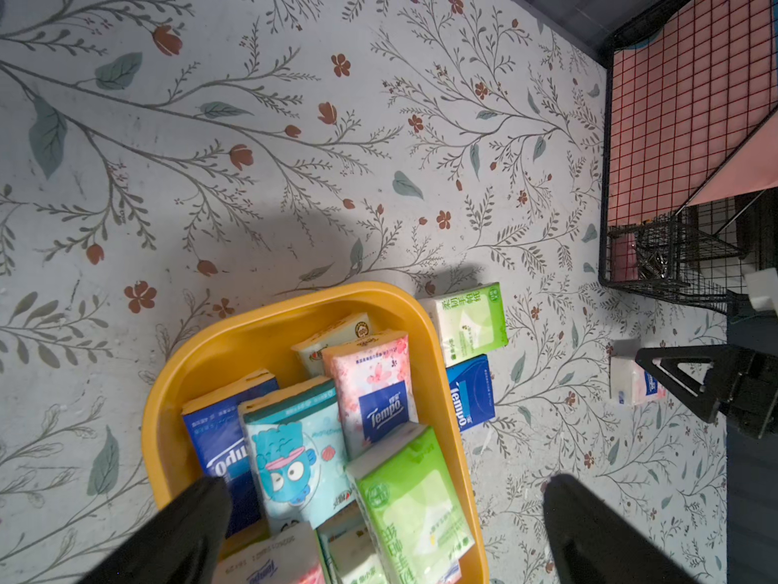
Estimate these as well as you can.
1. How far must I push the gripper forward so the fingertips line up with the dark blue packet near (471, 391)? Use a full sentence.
The along-axis distance from the fingertips to the dark blue packet near (471, 391) works out to 15.1 centimetres.
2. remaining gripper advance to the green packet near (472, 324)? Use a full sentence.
In the pointing direction, the distance still to close between the jaws and the green packet near (472, 324) is 17.5 centimetres.
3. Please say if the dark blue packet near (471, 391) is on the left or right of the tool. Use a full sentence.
The side of the gripper that the dark blue packet near (471, 391) is on is the right.
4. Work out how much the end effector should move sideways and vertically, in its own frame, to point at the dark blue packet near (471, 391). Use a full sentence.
It's 7.4 centimetres right and 9.7 centimetres down in the gripper's frame.
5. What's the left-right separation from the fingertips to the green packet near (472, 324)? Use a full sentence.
The lateral move that lines the hand up with the green packet near (472, 324) is 7.5 centimetres right.
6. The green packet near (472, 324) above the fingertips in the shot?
Yes.
